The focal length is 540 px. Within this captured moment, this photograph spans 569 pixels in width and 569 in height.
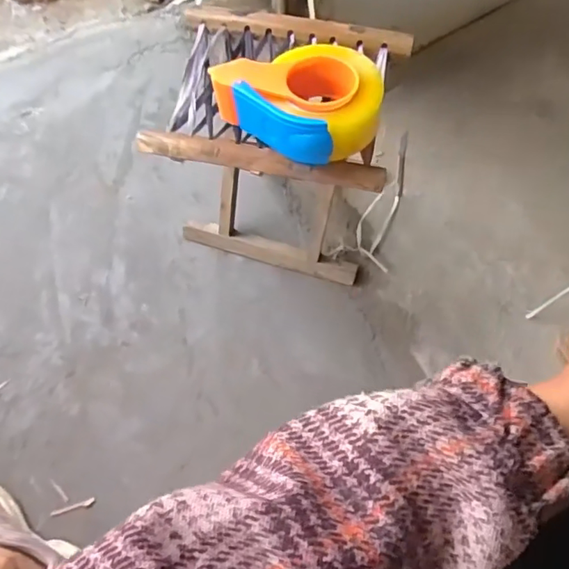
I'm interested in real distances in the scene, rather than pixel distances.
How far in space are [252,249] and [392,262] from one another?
21.7 cm

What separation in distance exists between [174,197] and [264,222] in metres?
0.151

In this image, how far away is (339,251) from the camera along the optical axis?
0.825 meters

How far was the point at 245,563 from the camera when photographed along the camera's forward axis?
21.3 cm

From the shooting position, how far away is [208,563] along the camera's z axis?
21.3 cm

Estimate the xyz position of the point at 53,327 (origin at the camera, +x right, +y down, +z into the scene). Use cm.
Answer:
(-34.3, 6.5, 81.2)

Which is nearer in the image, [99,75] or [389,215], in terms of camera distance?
[389,215]

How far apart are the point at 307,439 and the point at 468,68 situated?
35.64 inches

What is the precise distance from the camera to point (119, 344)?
2.630 feet

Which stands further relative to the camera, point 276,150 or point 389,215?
point 389,215

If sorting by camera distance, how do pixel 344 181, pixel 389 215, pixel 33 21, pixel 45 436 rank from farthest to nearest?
pixel 33 21, pixel 389 215, pixel 45 436, pixel 344 181

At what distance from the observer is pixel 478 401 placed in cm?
25.8

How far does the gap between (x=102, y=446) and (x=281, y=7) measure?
789mm

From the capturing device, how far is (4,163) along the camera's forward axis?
92.8 cm

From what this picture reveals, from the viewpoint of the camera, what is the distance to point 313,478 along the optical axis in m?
0.234

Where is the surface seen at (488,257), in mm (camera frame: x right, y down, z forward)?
(315, -41, 821)

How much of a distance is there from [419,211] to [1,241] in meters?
0.674

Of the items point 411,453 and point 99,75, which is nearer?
point 411,453

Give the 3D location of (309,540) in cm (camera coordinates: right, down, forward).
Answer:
(1.0, 10.0, 20.8)

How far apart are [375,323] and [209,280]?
260 millimetres

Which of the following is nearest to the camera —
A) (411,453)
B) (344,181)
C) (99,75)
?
(411,453)

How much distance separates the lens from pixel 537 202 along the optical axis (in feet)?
2.737

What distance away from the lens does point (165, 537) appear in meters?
0.214
